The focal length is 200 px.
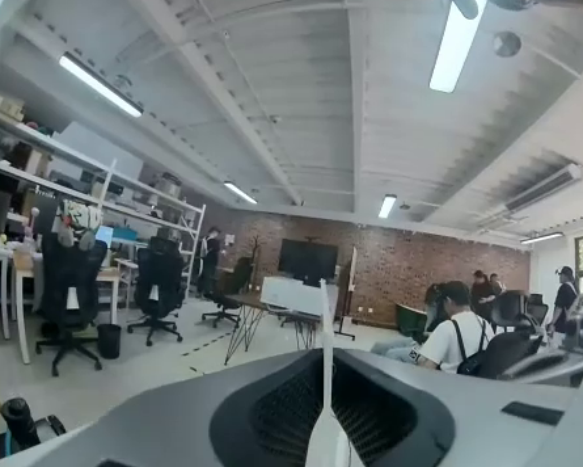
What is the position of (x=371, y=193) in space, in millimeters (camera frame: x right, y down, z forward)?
(1685, -884, 3993)

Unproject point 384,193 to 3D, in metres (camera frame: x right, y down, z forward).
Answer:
(1.911, -0.867, 3.815)

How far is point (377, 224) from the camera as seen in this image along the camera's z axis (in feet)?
15.591

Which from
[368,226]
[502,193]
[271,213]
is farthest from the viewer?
[271,213]

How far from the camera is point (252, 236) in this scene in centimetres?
560.4

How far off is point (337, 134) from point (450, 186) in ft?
7.359

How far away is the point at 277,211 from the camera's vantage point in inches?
220.11

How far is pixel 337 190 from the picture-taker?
14.059 ft

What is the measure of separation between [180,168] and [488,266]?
7824mm

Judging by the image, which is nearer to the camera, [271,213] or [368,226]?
[368,226]

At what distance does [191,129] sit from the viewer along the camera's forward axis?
309.8 cm

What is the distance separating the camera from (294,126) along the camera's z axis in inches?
102.27

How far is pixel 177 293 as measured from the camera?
2315 mm

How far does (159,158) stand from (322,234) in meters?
3.994

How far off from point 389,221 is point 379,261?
3.637 feet

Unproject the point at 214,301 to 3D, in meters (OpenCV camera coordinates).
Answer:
(-1.255, 1.051, 3.048)

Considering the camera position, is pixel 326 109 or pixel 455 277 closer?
pixel 326 109

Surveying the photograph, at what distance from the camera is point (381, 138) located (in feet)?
7.653

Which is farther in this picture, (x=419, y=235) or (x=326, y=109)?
(x=419, y=235)

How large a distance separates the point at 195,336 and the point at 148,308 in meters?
0.769

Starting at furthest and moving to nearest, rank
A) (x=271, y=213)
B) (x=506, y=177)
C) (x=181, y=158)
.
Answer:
(x=271, y=213) > (x=181, y=158) > (x=506, y=177)

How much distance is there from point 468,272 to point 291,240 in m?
4.610

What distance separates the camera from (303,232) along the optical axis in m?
5.253
